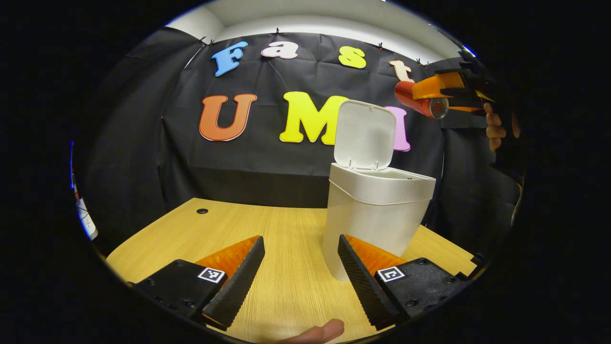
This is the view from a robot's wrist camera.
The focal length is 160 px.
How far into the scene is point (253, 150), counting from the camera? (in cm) Roughly 65.3 cm.
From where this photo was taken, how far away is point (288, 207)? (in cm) Roughly 70.0 cm.
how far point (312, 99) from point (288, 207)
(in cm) They're about 61.3 cm apart.
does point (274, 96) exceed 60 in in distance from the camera No
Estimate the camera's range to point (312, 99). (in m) That's 0.676 m.
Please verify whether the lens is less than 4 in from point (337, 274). No
